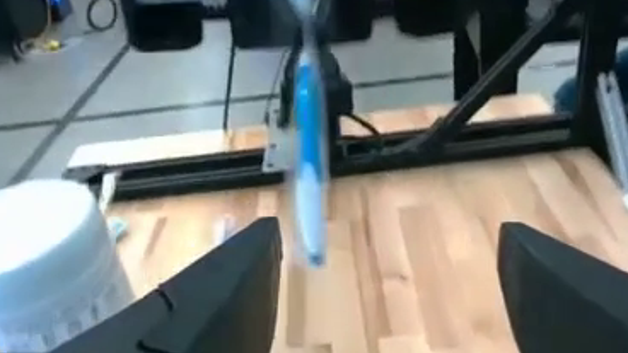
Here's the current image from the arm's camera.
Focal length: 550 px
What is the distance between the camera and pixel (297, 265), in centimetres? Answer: Estimated at 61.4 cm.
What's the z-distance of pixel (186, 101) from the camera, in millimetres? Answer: Depth: 3051 mm.
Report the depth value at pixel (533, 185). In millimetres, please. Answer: Looks like 675 mm.
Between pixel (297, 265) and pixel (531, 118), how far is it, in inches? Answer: ~16.0 in
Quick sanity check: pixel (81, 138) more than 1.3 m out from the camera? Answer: Yes.
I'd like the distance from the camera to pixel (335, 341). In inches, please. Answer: Looks like 20.4 in.
